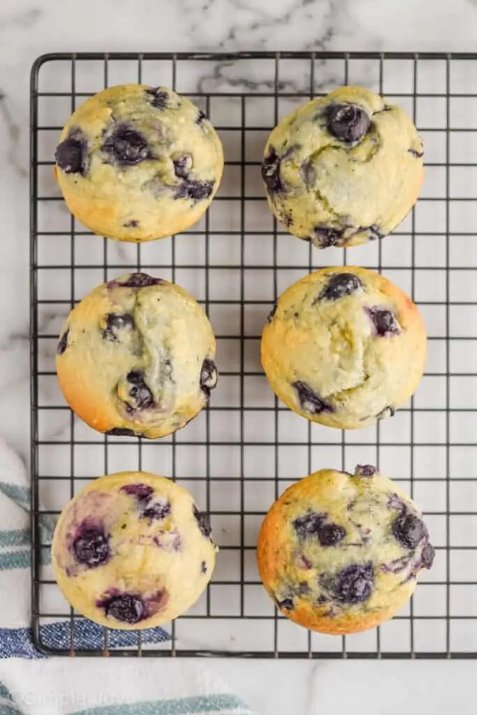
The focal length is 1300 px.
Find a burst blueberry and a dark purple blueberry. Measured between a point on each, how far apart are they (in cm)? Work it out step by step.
Burst blueberry: pixel (126, 146), depth ≈ 52.8 cm
Dark purple blueberry: pixel (272, 172), depth ≈ 55.1 cm
Difference in the image plane ≈ 6.0 cm
Depth difference = 55.1 − 52.8 = 2.3 cm
Total distance = √(difference in the image plane² + depth difference²) = √(6.0² + 2.3²) = 6.4 cm
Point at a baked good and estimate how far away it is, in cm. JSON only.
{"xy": [341, 550], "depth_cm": 53.4}
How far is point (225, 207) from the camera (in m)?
0.60
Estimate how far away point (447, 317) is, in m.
0.61
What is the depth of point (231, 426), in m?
0.61
